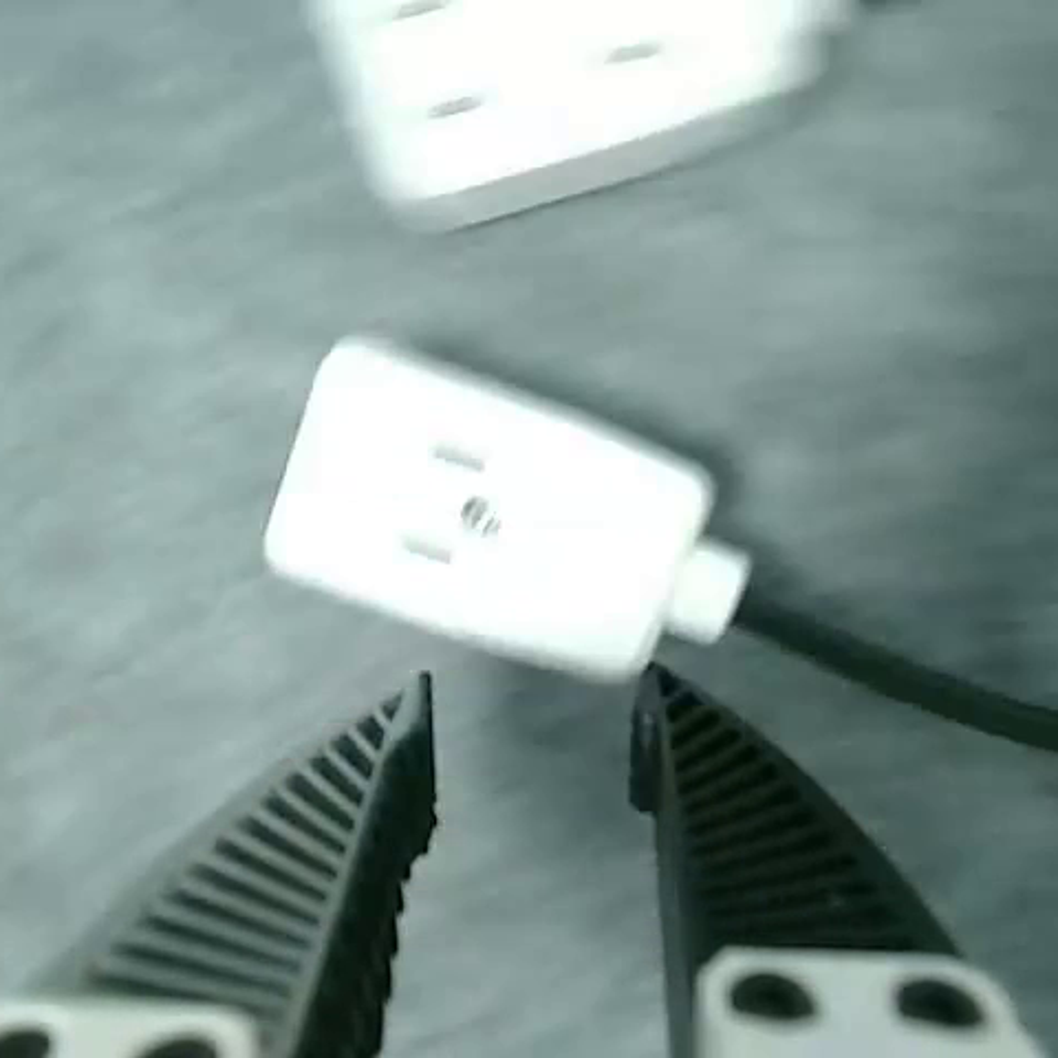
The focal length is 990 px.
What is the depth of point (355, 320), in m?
0.133
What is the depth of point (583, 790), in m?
0.136
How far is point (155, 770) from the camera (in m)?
0.139
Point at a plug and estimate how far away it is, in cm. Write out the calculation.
Position in the image: (448, 501)
Edge pixels: (296, 445), (736, 602)
Apparent span = sqrt((736 - 296)**2 + (602 - 445)**2) = 467 px
Actual span ~ 5.6 cm
Depth = focal length * actual span / apparent span = 990 * 5.6 / 467 = 11.9 cm
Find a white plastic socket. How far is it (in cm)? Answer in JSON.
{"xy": [492, 109], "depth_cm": 11.5}
